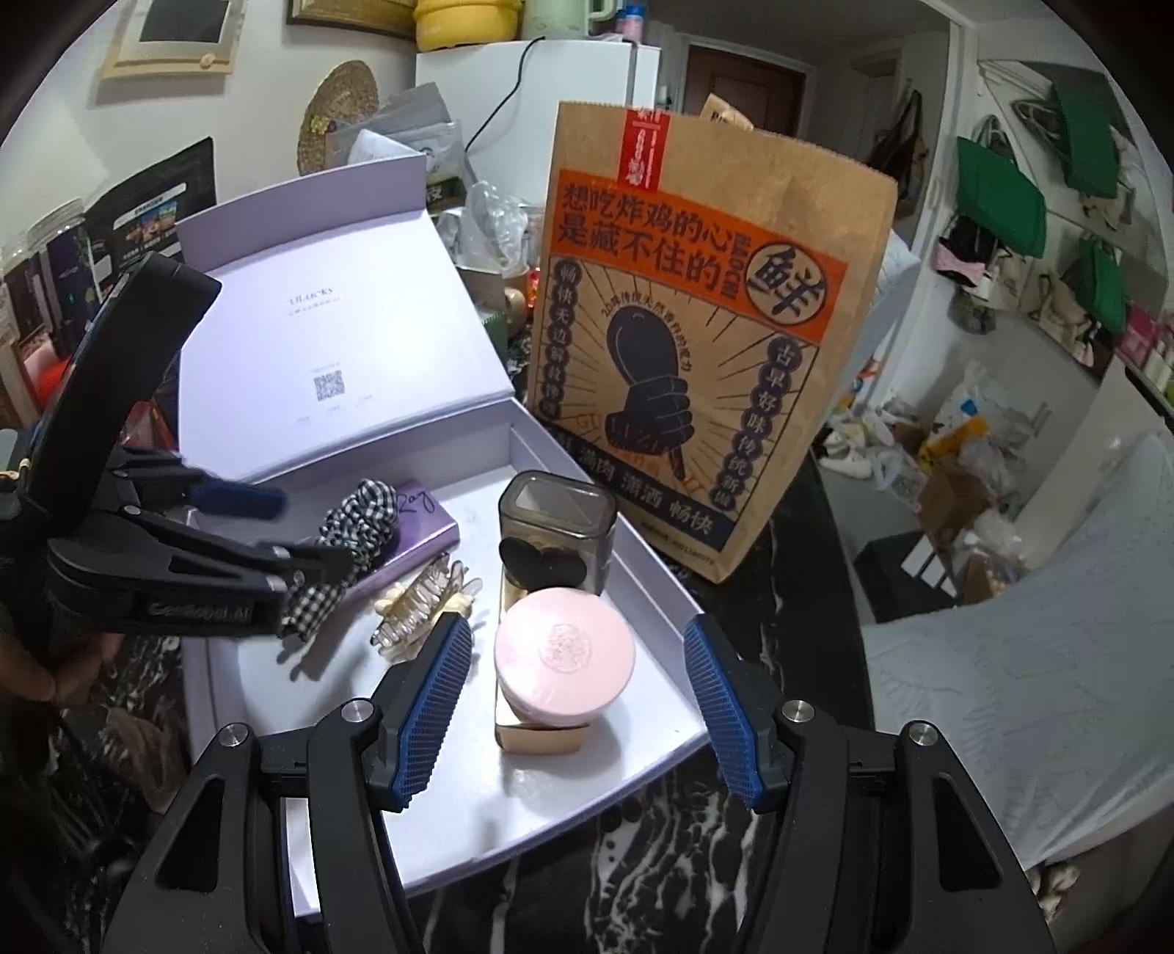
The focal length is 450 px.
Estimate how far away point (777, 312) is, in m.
0.157
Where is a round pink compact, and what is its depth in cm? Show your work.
Location: (564, 650)
Edge pixels: (494, 657), (634, 657)
Span in the image = 634 - 494 = 140 px
Actual span ≈ 4.8 cm
Depth = focal length × actual span / span in the image = 450 × 4.8 / 140 = 15.4 cm
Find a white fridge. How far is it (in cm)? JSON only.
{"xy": [515, 160], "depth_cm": 73.1}
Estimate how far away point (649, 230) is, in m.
0.170
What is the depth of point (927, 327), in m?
1.323
